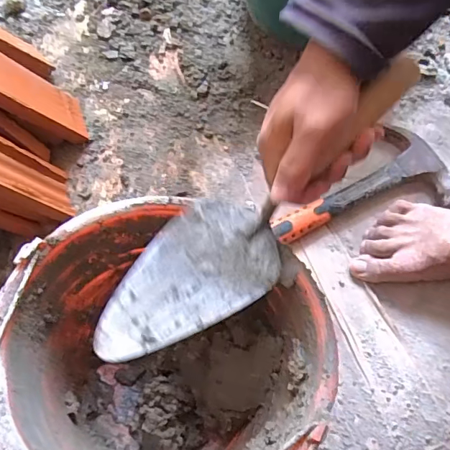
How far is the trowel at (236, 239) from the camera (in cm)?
35.5
